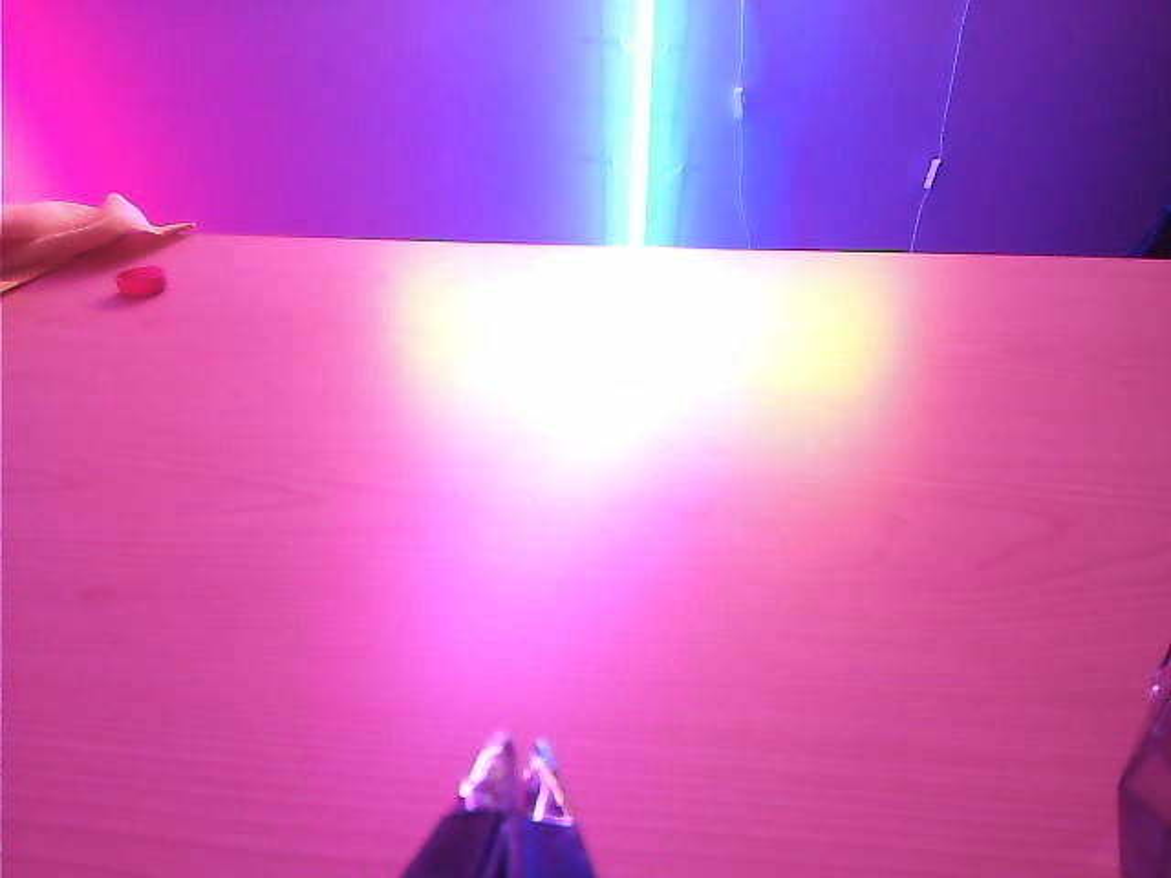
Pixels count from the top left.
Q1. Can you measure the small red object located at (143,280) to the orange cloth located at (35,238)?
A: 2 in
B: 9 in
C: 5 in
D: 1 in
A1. C

